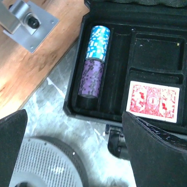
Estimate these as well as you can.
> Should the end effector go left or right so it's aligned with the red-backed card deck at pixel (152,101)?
right
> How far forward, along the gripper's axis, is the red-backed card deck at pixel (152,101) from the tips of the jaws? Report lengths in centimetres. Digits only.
10.8
